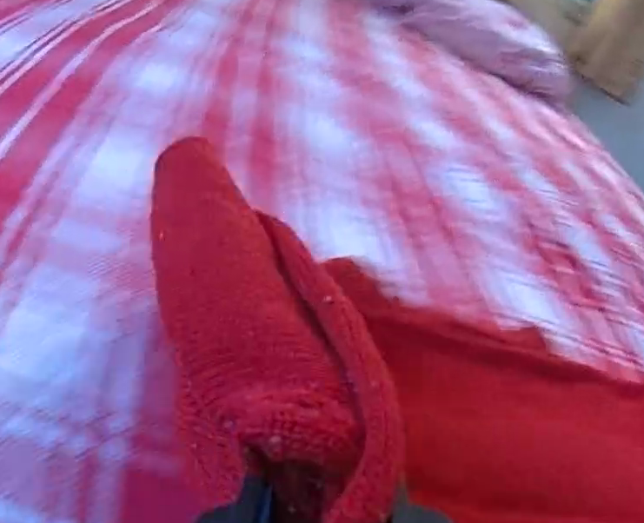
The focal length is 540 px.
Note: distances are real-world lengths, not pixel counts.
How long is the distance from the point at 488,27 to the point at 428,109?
2.494 feet

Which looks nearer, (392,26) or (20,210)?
(20,210)

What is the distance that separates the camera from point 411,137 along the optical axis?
1.992 feet

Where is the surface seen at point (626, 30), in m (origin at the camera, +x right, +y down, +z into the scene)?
(1.099, -0.887, 1.596)

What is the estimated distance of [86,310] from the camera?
23.9 cm

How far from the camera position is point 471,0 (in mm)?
1341

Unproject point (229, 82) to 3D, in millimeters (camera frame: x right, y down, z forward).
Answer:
(-94, -186, 521)

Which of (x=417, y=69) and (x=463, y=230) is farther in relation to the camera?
(x=417, y=69)

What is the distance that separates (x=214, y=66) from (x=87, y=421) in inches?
17.73

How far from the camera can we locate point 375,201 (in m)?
0.440

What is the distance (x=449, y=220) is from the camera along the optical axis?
472mm

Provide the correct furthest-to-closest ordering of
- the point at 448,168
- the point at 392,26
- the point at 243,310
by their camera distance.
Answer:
the point at 392,26 > the point at 448,168 > the point at 243,310

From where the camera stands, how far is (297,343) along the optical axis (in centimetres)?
12.3

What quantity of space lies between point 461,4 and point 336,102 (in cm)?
93.3

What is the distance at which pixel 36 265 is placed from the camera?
24.9 cm

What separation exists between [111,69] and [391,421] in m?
0.467

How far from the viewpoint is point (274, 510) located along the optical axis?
0.306ft
